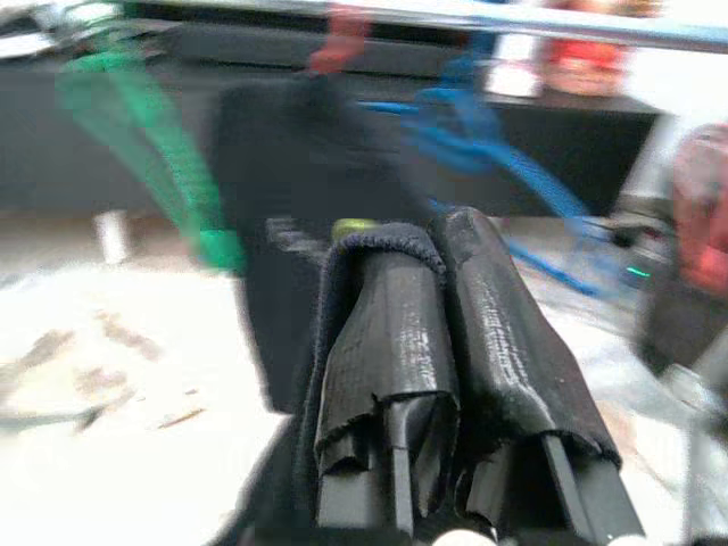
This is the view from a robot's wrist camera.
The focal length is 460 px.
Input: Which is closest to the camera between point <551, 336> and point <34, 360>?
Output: Point <551, 336>
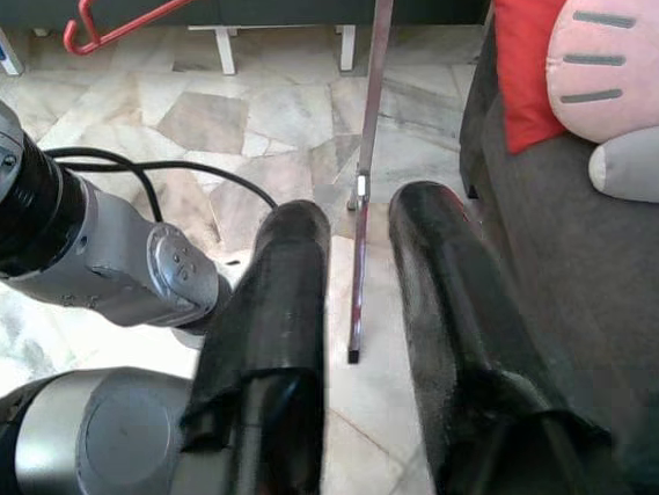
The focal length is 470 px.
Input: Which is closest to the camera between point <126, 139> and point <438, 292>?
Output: Point <438, 292>
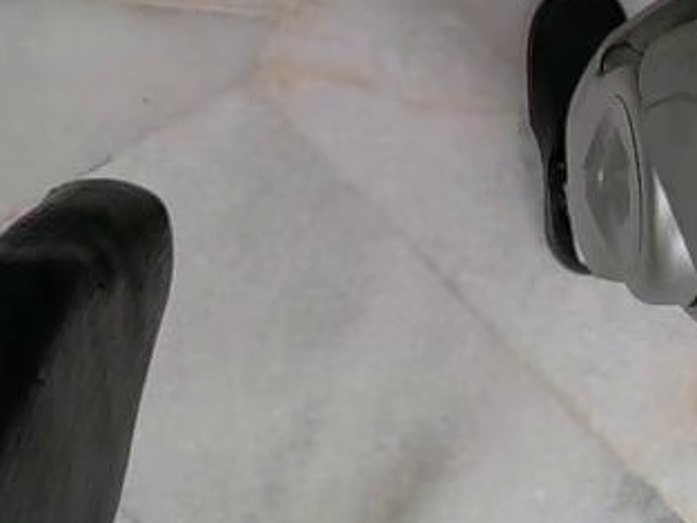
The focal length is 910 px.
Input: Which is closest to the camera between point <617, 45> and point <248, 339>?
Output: Point <617, 45>
